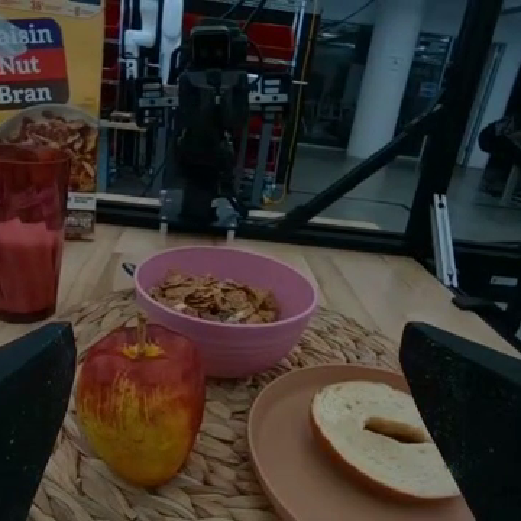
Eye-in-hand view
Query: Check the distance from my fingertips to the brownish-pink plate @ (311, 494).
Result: around 9 in
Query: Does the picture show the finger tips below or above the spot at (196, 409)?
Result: above
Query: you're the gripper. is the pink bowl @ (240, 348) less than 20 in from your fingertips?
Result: yes
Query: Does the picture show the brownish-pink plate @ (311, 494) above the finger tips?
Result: no
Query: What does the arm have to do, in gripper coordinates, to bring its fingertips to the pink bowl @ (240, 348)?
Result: right by 1 in, down by 4 in and forward by 8 in
